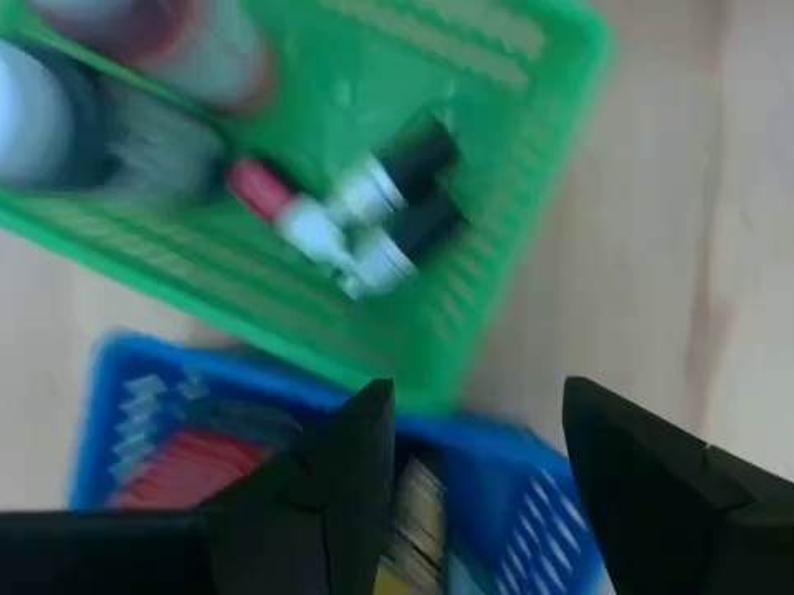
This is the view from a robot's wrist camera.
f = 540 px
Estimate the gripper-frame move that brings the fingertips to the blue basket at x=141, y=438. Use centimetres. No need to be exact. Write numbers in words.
Left: ten centimetres / down: four centimetres / forward: four centimetres.
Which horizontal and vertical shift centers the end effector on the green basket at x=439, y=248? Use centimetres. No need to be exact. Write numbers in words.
Left: one centimetre / up: one centimetre.
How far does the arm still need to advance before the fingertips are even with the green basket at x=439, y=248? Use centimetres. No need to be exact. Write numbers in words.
Eight centimetres.
